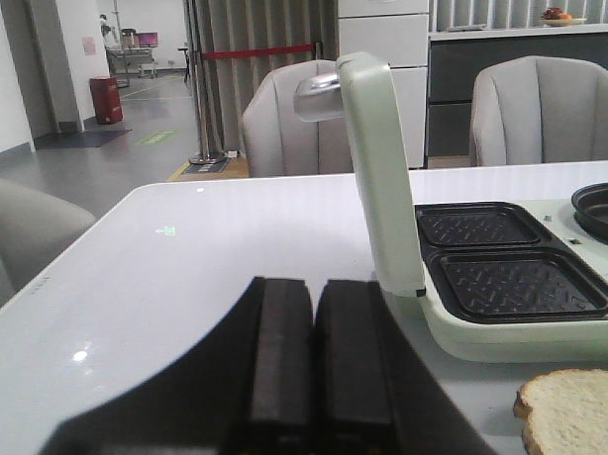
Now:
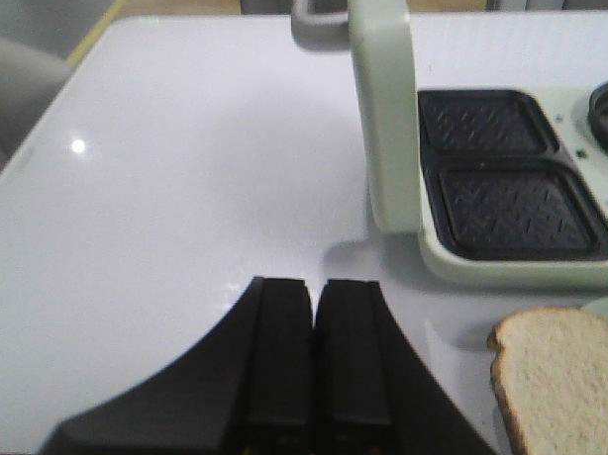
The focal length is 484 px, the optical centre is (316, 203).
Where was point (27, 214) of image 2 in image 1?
[29, 326]
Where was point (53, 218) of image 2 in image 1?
[55, 329]
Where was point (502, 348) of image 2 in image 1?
[530, 409]
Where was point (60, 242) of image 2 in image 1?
[58, 349]
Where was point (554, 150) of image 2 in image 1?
[547, 240]
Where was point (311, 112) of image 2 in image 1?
[314, 238]
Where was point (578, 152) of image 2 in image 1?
[571, 241]
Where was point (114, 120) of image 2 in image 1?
[127, 251]
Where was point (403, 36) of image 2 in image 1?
[385, 80]
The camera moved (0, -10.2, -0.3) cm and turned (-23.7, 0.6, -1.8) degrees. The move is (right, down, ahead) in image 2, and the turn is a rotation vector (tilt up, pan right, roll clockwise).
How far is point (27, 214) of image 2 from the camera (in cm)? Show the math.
Same point in image 1: (29, 326)
Lens distortion: small
With the camera's turn undone = (29, 326) rotated by (23.7, -0.6, 1.8) degrees = (26, 114)
Disparity in y = 114 - 214 = -100 px
Pixels from centre = 114 - 203 = -89 px
Depth = (focal length * move down - pixels from centre * move ahead) / disparity = (484 * (-10.2) - (-89) * (-0.3)) / (-100) = (-4936.8 - 26.7) / (-100) = -4963.5 / (-100) = 49.6 cm
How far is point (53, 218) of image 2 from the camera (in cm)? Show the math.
Same point in image 1: (55, 329)
Lens distortion: small
With the camera's turn undone = (55, 329) rotated by (23.7, -0.6, 1.8) degrees = (52, 117)
Disparity in y = 117 - 218 = -101 px
Pixels from centre = 117 - 203 = -86 px
Depth = (focal length * move down - pixels from centre * move ahead) / disparity = (484 * (-10.2) - (-86) * (-0.3)) / (-101) = (-4936.8 - 25.8) / (-101) = -4962.6 / (-101) = 49.1 cm
